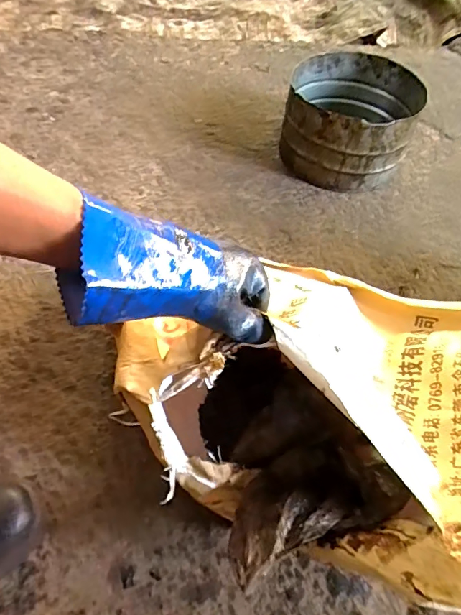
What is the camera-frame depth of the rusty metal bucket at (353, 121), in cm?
88.6
